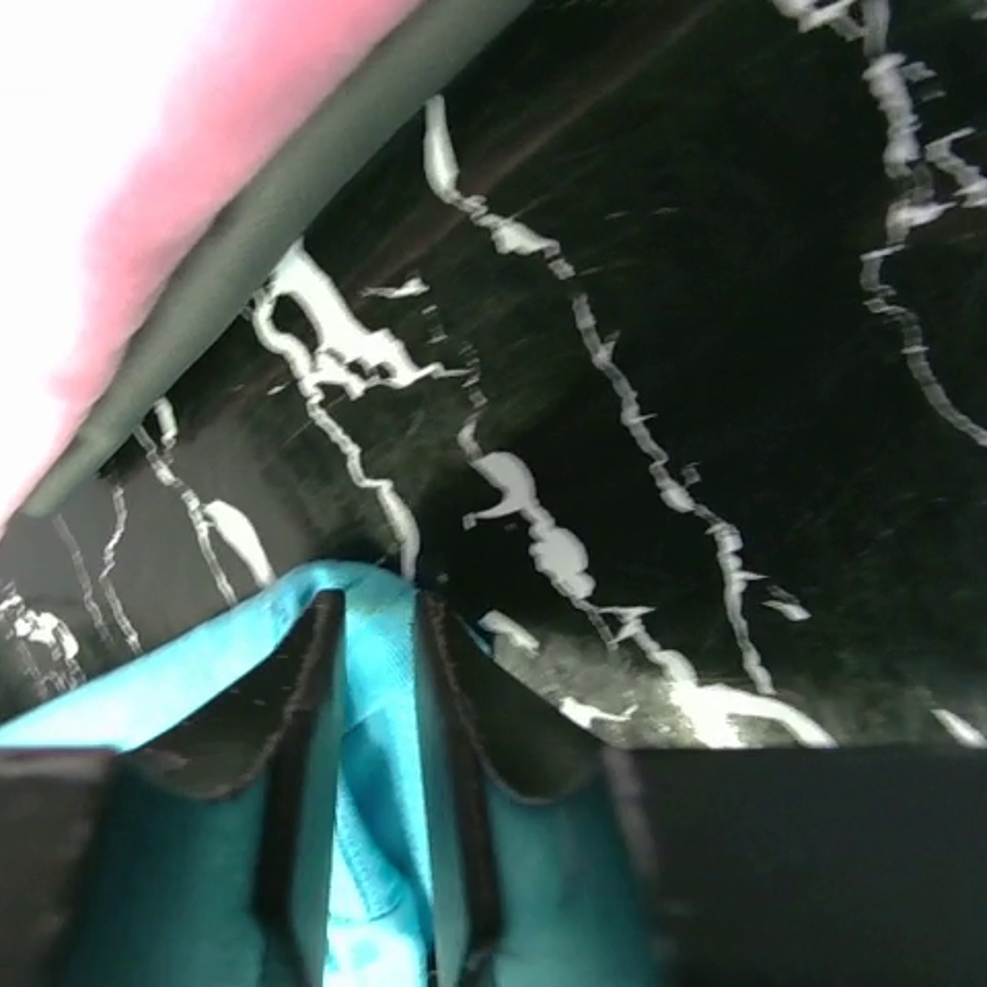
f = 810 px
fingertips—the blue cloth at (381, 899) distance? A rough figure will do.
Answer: roughly 0.06 m
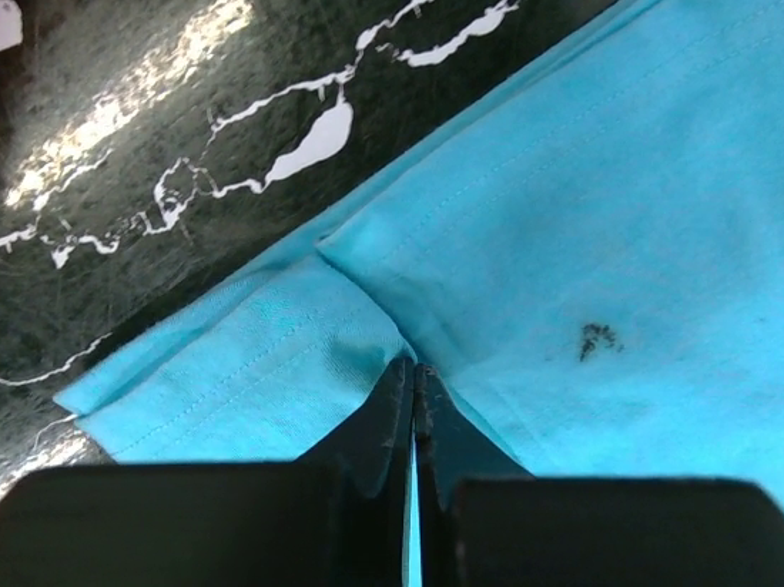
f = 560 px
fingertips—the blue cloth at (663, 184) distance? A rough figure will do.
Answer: roughly 0.08 m
